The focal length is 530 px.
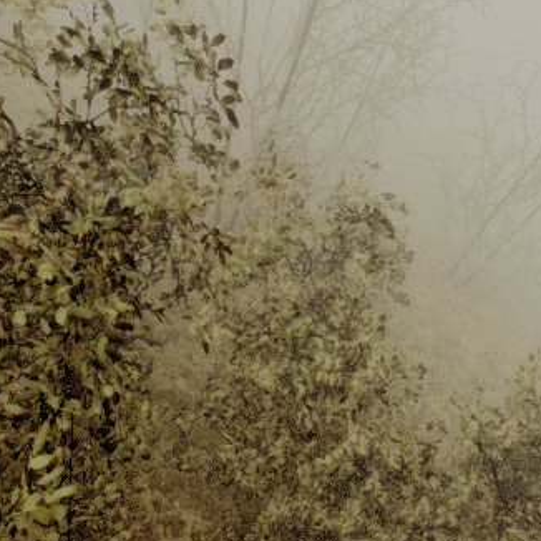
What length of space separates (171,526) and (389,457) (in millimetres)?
3719

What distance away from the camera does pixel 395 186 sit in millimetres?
19722

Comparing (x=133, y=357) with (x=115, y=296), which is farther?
(x=133, y=357)

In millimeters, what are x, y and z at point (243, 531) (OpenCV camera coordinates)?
(-390, 3811, 7623)

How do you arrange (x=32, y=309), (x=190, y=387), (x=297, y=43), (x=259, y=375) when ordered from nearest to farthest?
(x=32, y=309) → (x=259, y=375) → (x=190, y=387) → (x=297, y=43)

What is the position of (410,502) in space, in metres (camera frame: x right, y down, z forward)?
(1.58, 2.61, 5.84)

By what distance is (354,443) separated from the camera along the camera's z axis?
5764 millimetres

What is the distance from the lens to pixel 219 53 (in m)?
25.3

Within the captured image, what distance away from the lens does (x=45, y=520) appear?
2.23 m

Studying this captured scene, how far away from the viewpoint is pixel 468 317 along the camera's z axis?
47.9ft

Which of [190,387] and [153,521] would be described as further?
[190,387]

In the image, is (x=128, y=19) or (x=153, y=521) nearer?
(x=153, y=521)

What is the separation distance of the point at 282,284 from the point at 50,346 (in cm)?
298

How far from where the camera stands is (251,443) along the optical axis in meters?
6.83

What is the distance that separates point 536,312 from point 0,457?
16.7m

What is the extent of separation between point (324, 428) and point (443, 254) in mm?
12713

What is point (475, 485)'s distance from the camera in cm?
578

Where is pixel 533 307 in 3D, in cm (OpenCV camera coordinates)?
(838, 121, 1662)

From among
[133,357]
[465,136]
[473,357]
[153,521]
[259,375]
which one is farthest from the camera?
[465,136]

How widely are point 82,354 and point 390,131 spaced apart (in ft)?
82.1

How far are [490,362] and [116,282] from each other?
1281 centimetres

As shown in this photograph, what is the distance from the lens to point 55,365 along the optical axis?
3659 millimetres
